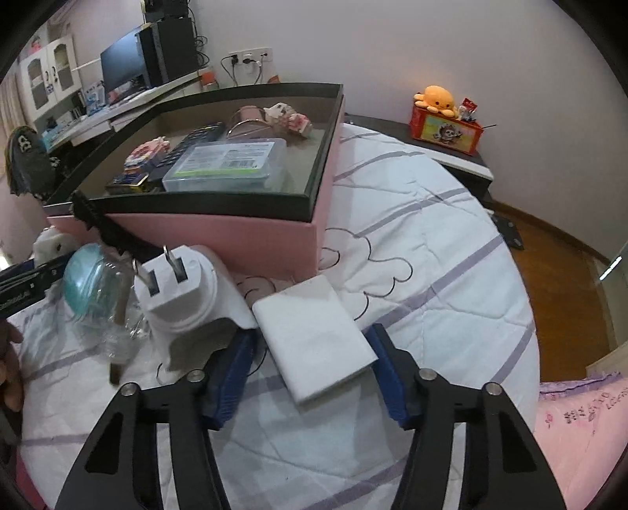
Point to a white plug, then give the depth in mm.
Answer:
(177, 286), 89 mm

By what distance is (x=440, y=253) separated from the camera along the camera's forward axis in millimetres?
146

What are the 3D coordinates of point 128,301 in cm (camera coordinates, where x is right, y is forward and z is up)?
(-10.3, 10.9, -1.8)

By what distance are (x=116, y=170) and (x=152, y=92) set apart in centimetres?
87.5

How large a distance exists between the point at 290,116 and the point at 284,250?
0.180 m

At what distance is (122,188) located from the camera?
0.189m

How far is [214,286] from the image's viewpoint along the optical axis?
9.9 cm

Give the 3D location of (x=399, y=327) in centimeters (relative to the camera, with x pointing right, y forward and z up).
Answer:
(4.7, 11.9, -3.1)

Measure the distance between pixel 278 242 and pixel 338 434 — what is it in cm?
9.4

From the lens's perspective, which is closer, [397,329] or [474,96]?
[397,329]

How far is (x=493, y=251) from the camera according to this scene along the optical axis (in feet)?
0.485

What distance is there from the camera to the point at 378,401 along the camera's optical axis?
98 mm

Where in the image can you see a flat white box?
(314,337)

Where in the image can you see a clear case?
[228,165]

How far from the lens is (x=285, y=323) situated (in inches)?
4.11

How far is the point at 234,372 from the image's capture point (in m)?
0.085

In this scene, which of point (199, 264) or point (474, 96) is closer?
point (199, 264)

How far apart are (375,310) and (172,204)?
0.120 metres

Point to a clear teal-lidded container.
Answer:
[88, 283]

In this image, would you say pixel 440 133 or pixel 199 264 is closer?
pixel 199 264

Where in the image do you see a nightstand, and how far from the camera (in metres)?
(466, 166), 0.819 metres

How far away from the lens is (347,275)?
0.457 ft
